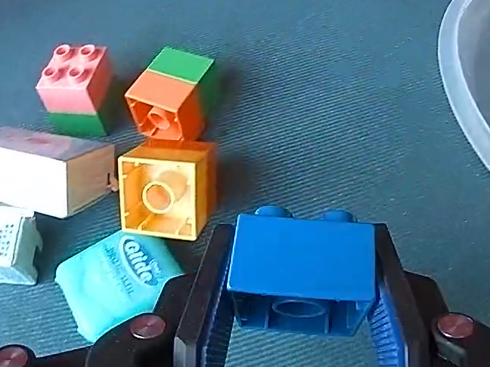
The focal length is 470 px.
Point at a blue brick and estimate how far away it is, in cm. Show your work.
Position in the image: (296, 274)
Edges: (229, 264), (375, 276)
Apparent size = √((375 − 229)² + (276 − 264)²) = 146 px
True size ≈ 3.1 cm
Distance from the camera = focal length × true size ÷ apparent size = 470 × 3.1 ÷ 146 = 10.0 cm
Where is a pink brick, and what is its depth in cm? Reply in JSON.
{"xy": [78, 73], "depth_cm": 21.9}
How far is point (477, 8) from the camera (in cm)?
25.8
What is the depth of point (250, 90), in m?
0.26
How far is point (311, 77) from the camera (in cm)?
27.0
